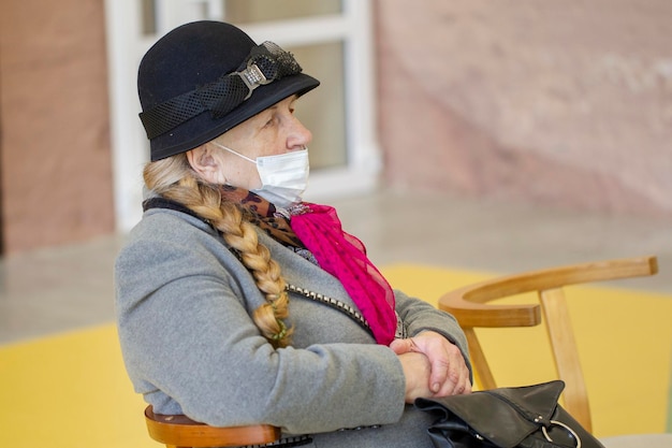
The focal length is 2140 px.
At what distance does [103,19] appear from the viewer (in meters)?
12.0

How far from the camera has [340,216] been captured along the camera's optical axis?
12.9 metres

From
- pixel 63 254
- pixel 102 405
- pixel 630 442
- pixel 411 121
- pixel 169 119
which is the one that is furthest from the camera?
pixel 411 121

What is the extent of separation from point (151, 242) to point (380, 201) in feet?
34.1

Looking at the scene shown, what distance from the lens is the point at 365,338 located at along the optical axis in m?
3.70

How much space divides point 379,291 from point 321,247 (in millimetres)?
131

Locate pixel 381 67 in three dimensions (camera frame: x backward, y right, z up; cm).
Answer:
(-1441, 31, 106)

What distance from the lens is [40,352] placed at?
27.2 feet

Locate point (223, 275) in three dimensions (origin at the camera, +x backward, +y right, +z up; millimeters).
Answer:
(-3420, -180, -83)

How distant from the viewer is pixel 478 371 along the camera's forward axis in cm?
435

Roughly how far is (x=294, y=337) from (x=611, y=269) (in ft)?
4.60

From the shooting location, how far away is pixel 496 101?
13.4m

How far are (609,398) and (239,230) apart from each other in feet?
11.7

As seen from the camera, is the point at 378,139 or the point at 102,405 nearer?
the point at 102,405

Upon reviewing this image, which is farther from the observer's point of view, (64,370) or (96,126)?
(96,126)

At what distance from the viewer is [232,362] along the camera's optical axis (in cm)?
321

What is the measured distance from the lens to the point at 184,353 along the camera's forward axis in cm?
326

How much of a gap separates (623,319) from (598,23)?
4175mm

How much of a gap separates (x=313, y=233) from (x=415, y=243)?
7716 millimetres

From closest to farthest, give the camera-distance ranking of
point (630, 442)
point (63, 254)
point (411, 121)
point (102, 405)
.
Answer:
point (630, 442) < point (102, 405) < point (63, 254) < point (411, 121)

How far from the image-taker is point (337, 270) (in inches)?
148

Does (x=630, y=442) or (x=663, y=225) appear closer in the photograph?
(x=630, y=442)

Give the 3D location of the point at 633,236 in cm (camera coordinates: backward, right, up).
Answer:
(-1147, 160, -7)
